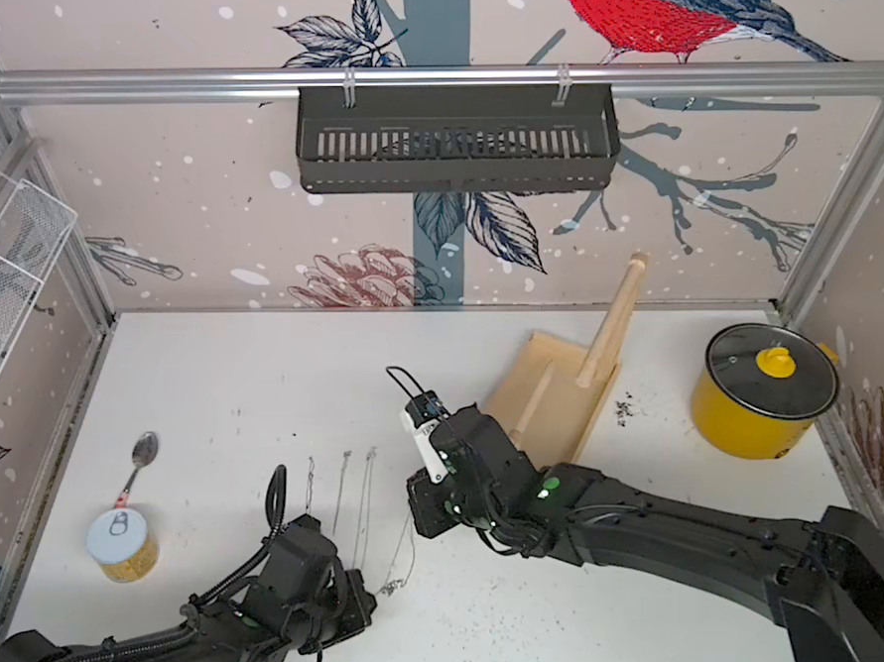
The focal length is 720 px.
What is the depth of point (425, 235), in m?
1.166
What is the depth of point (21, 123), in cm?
98.2
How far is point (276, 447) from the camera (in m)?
1.065
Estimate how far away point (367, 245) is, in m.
1.181
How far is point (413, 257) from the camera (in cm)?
120.1
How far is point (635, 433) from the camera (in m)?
1.071
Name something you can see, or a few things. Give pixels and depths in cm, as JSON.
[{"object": "yellow can with white lid", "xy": [118, 540], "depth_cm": 90.7}, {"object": "black hanging wire basket", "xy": [414, 138], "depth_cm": 106.9}, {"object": "metal spoon", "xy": [145, 448], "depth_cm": 103.5}, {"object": "yellow pot with black lid", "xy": [762, 386], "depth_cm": 97.1}]
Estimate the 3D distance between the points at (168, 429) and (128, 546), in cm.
21.3
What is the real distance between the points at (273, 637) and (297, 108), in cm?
62.5
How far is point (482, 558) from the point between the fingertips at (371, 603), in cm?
15.6
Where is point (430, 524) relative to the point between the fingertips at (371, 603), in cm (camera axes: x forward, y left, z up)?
-12.9, -6.9, 12.5
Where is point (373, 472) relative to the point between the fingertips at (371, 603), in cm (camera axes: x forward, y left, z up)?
13.7, 0.4, 14.4
